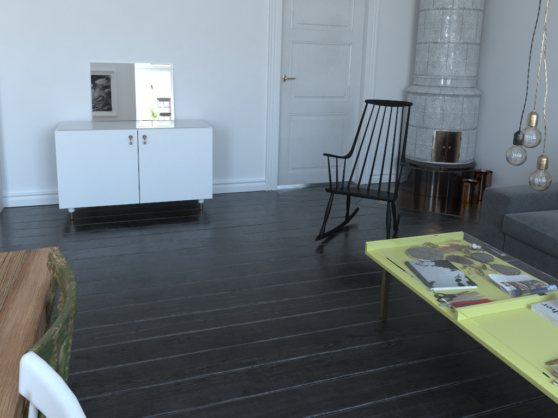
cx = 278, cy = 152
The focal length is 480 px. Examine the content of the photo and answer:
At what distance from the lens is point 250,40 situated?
14.9ft

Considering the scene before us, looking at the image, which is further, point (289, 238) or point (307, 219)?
point (307, 219)

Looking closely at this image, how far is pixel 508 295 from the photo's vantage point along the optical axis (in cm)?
1008

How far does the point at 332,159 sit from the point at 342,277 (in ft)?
7.51

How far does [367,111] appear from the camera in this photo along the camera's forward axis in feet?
16.6

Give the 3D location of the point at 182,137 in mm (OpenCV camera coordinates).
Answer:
(-793, -119, 3935)

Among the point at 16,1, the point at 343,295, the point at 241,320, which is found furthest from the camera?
the point at 16,1

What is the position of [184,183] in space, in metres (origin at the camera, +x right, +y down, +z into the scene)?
(-0.79, 0.27, 4.01)

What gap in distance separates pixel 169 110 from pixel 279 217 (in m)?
1.42

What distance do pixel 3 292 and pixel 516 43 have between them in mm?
4542

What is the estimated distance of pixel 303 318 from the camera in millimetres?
2467

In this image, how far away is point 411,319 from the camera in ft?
8.15

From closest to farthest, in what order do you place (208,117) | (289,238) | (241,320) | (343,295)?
(241,320)
(343,295)
(289,238)
(208,117)

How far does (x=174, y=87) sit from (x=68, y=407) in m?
3.89

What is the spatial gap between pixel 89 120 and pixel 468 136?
3575 millimetres

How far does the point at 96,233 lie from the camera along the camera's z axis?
356 centimetres

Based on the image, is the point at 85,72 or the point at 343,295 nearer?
the point at 343,295

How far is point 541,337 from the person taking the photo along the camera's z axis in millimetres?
9571

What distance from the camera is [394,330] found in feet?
7.80

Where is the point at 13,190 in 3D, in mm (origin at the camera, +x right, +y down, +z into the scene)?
(-2271, 334, 4110)

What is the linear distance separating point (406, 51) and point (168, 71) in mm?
2494

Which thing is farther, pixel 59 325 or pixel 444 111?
pixel 444 111

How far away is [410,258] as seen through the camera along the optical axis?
1034cm
